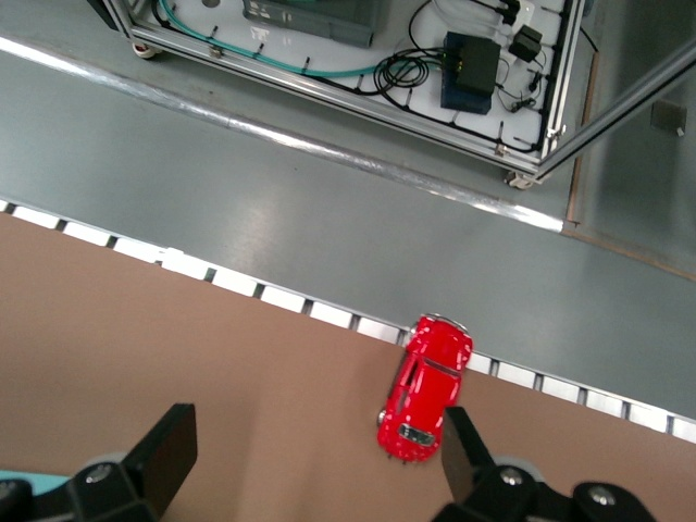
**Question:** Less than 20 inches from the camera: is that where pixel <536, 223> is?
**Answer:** No.

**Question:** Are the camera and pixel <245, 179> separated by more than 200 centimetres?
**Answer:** No.

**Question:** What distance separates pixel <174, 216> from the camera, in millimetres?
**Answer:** 1087 millimetres.

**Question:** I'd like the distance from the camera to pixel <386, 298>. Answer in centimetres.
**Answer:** 111.2 centimetres.

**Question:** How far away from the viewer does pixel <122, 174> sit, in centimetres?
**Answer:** 109.3 centimetres.

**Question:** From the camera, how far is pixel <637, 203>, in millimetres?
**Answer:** 1280 millimetres.

